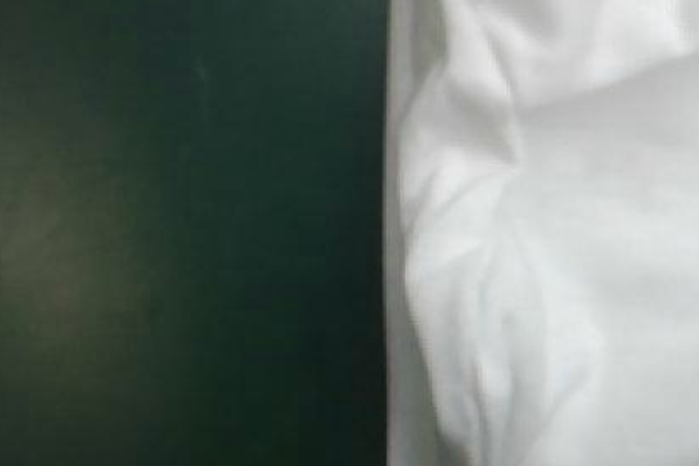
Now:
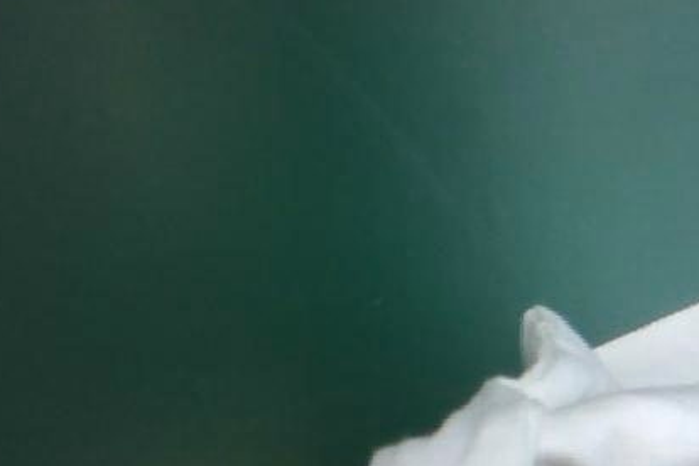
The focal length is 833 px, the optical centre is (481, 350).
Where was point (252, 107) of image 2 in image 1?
out of view
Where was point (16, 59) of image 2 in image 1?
out of view
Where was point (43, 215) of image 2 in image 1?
out of view
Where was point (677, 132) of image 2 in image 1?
out of view
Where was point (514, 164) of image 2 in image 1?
out of view
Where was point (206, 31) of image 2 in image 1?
out of view
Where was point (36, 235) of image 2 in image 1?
out of view
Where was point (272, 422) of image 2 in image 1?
out of view
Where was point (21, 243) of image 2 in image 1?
out of view
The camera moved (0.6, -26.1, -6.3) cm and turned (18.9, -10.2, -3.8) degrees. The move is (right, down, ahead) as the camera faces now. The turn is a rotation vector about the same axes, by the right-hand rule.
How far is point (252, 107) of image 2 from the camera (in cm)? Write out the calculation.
Match in image 1: out of view, so can't triangulate
Estimated depth ≈ 24.8 cm
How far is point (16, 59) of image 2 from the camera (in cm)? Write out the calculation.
Match in image 1: out of view, so can't triangulate
Estimated depth ≈ 25.6 cm
